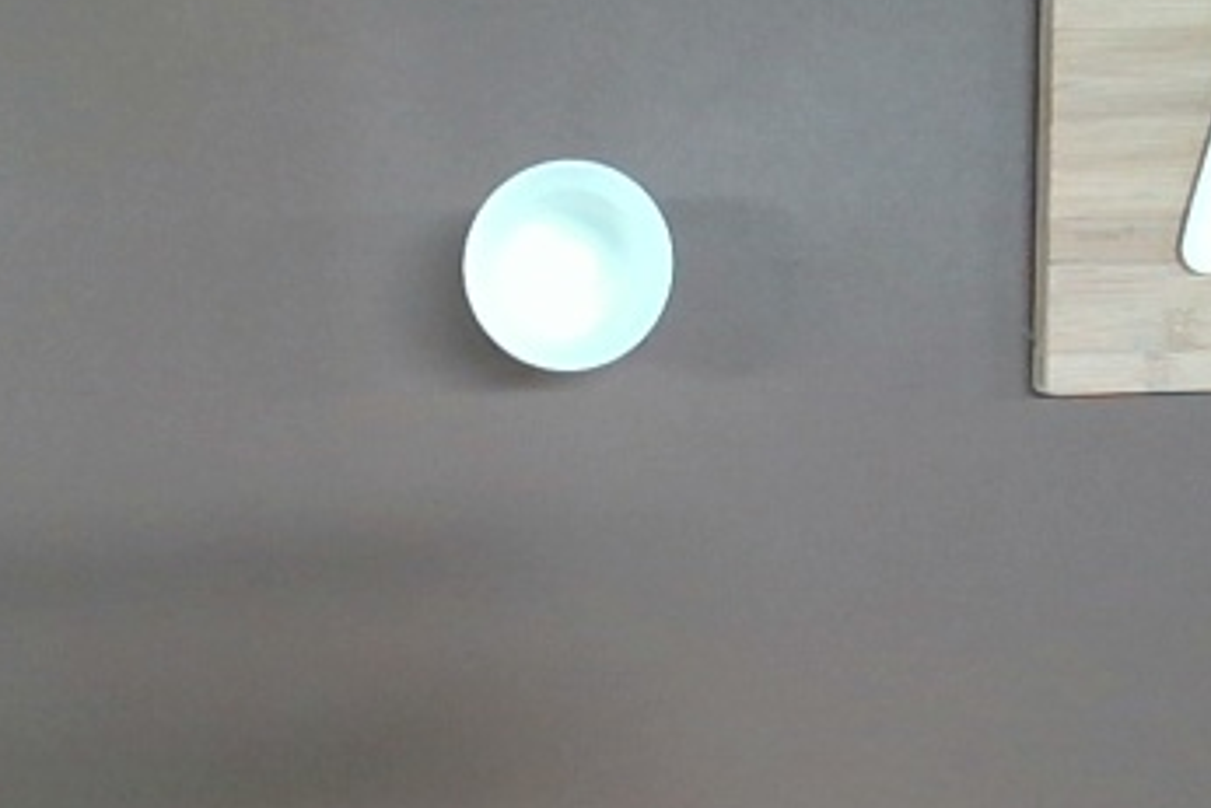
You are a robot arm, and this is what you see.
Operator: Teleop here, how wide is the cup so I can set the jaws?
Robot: 79 millimetres
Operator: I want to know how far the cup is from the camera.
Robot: 522 millimetres
